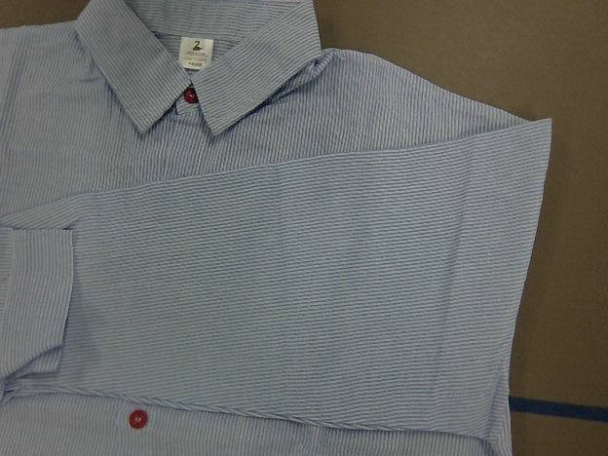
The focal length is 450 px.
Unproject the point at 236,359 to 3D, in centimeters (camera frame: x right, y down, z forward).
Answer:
(-4.8, 9.3, 32.0)

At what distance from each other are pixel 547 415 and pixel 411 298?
123mm

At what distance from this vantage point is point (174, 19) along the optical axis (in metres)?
0.350

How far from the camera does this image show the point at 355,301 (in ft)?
1.054

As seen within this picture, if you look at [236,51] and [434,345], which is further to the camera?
[236,51]

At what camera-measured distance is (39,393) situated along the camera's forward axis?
12.64 inches

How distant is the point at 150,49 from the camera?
0.344 meters

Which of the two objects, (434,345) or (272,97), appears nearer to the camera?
(434,345)

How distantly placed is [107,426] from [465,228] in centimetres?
28.8

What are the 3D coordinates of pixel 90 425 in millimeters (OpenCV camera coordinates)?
(-151, 139, 318)

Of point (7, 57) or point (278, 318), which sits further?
point (7, 57)

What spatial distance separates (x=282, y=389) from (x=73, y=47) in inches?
11.99

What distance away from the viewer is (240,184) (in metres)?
0.334

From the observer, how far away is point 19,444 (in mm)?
319

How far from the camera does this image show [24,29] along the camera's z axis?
354 mm

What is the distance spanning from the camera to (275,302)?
0.325m

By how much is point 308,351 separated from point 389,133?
0.557 ft

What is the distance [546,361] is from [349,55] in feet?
0.867

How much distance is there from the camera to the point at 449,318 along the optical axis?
0.315 m

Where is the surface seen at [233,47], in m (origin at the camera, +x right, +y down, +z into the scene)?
(-0.054, -0.138, 0.343)

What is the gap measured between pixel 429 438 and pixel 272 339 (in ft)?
0.421
